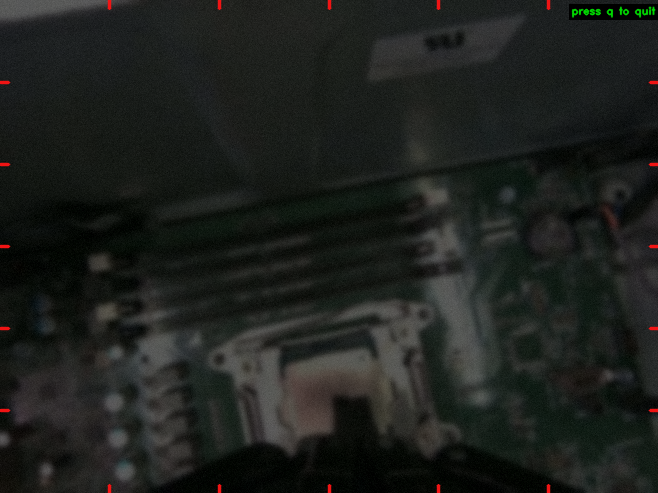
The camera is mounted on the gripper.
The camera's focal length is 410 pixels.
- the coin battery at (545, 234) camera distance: 187 millimetres
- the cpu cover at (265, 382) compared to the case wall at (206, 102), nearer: the case wall
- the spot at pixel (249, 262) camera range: 183 millimetres
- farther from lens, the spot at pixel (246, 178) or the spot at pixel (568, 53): the spot at pixel (246, 178)
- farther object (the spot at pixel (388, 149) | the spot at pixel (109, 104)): the spot at pixel (388, 149)
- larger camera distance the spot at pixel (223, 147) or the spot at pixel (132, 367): the spot at pixel (132, 367)
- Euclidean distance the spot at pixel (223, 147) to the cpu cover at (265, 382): 103 millimetres
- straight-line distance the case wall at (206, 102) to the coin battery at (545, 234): 163 millimetres
